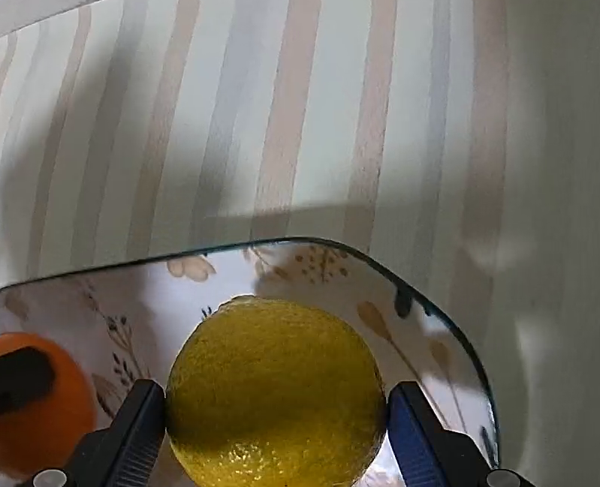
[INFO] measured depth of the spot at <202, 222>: 7.7 inches.
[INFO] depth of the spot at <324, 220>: 7.0 inches.
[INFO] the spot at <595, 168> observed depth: 5.7 inches.
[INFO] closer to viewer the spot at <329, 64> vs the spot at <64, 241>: The spot at <329, 64>.
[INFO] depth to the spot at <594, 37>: 5.8 inches.
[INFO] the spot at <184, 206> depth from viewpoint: 7.8 inches.
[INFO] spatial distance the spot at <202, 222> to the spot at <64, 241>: 3.4 inches.
